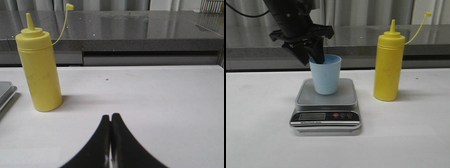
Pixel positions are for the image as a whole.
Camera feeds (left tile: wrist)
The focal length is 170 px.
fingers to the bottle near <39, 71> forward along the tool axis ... 217 mm.
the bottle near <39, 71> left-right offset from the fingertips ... Left: 141 mm.
